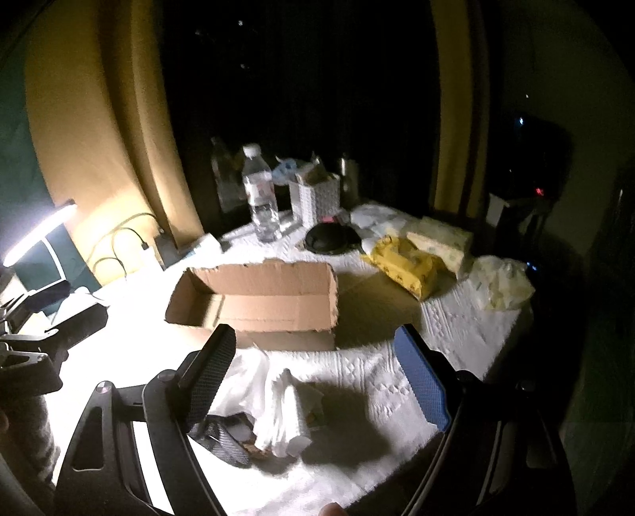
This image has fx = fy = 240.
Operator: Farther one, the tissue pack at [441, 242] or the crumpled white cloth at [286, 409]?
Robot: The tissue pack.
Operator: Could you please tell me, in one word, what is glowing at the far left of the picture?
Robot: Lamp
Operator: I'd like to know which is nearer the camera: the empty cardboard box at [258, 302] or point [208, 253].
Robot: The empty cardboard box at [258, 302].
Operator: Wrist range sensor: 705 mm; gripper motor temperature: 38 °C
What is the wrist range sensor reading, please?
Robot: 705 mm
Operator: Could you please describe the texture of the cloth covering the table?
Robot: The white cloth has a raised, quilted-looking texture.
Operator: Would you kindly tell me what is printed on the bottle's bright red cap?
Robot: The bottle's cap is white, not red.
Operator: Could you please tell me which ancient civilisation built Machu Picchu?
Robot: The Inca civilisation
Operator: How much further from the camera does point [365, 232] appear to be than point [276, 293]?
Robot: 120 mm.
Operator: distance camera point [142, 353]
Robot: 322 mm.
